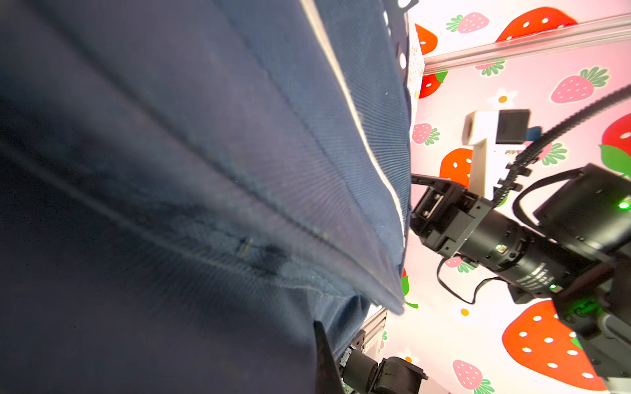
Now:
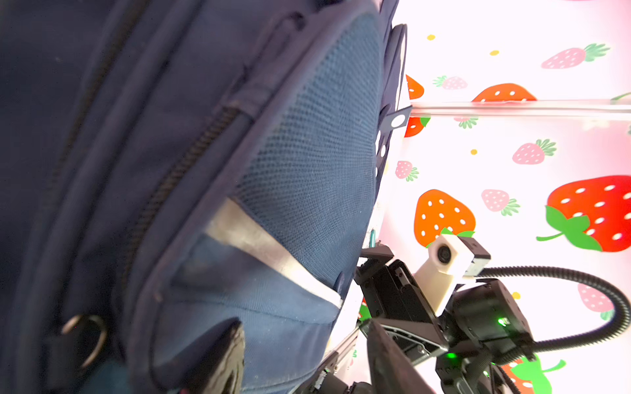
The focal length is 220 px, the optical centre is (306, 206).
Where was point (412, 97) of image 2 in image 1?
[425, 51]
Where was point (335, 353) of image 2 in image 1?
[362, 331]
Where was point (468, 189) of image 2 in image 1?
hidden
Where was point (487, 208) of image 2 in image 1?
hidden
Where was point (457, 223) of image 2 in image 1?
hidden
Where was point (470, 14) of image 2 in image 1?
out of view
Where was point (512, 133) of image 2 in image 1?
[548, 69]
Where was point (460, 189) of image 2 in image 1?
hidden
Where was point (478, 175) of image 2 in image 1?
hidden
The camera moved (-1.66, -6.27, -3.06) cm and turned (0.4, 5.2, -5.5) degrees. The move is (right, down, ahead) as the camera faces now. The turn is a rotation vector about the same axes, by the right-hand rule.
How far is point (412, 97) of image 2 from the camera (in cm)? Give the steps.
Same point in image 1: (425, 51)
Lens distortion: small, but non-square pixels can throw off triangulation
Depth ≈ 74.0 cm
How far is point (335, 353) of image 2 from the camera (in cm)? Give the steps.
Same point in image 1: (362, 331)
Lens distortion: small, but non-square pixels can throw off triangulation
Depth ≈ 57.8 cm
